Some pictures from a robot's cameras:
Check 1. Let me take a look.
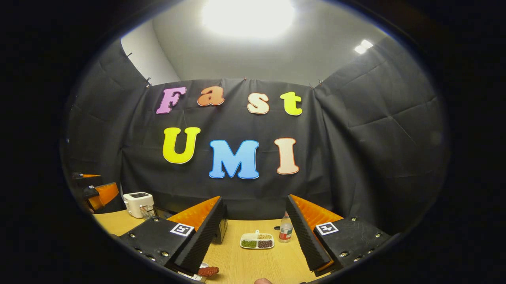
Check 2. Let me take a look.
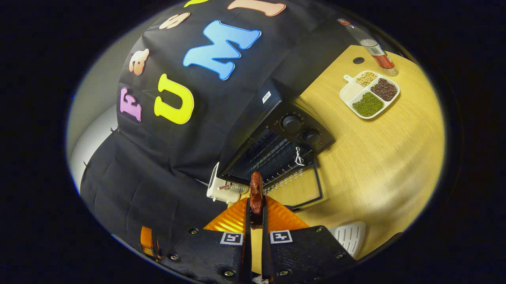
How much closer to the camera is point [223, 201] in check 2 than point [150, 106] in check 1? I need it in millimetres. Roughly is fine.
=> 269 millimetres.
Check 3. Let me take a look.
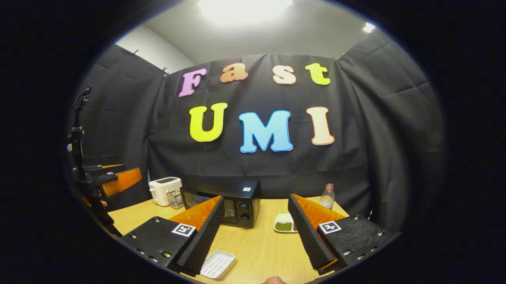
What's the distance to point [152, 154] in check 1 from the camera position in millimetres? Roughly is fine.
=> 783 millimetres.
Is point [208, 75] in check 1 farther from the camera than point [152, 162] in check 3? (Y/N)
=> Y.
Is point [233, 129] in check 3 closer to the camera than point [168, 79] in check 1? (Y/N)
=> Y.
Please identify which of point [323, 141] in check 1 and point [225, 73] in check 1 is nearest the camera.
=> Point [323, 141] in check 1.
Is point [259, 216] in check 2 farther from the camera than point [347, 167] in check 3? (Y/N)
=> N.
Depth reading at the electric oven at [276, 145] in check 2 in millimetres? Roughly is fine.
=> 422 millimetres.
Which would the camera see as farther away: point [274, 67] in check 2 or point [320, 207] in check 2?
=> Point [274, 67] in check 2.
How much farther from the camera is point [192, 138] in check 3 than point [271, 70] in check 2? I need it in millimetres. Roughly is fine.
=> 409 millimetres.
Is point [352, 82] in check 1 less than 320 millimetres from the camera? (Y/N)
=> N.
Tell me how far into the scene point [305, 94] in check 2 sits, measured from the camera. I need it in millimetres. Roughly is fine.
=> 489 millimetres.
